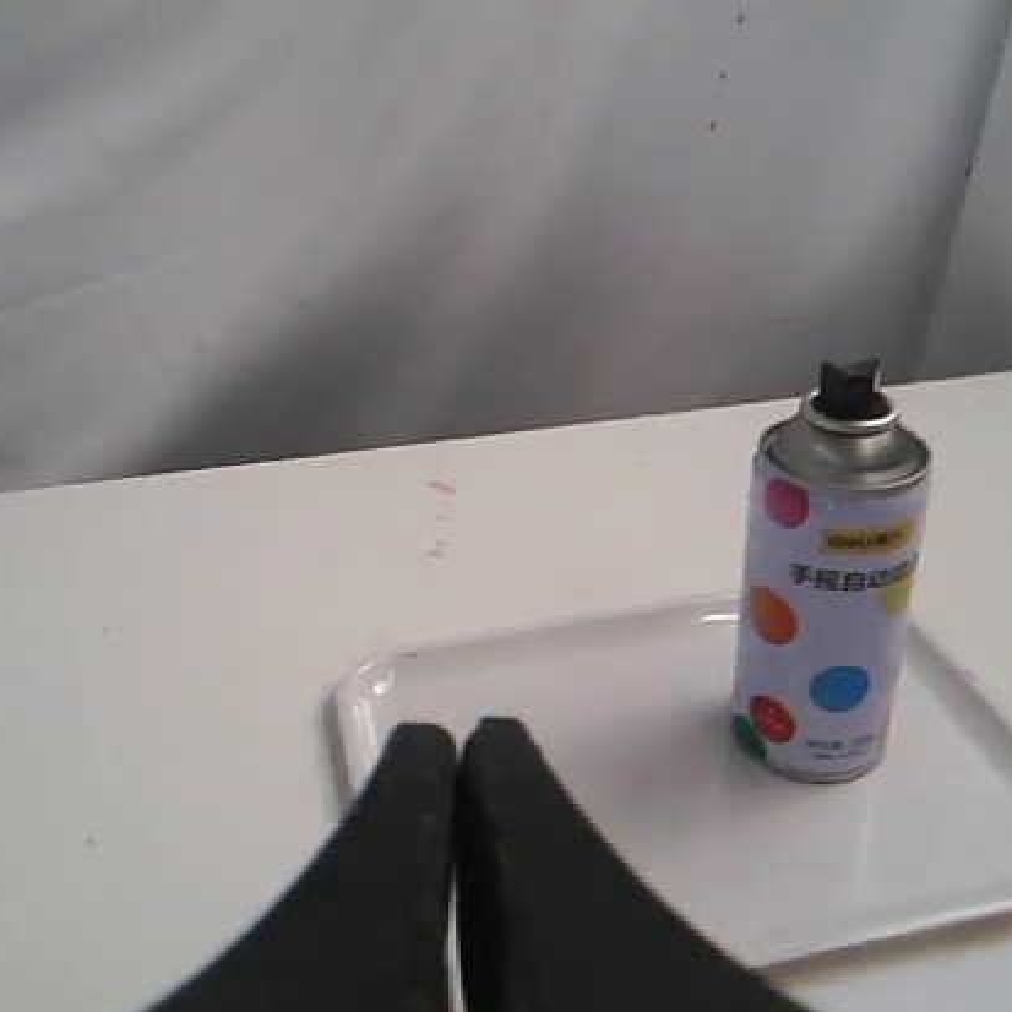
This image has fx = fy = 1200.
What width must the gripper clear to close on the spray can at (x=836, y=613) in cm? Just the number.

6.1

If you measured the spray can at (x=836, y=613) with a tape, what would you get along its longest side in cm? Just the number.

16.5

Report the point-to-point distance between the white rimmed tray at (x=969, y=824) and the spray can at (x=836, y=613). Report lengths in cm. Just the number.

9.9

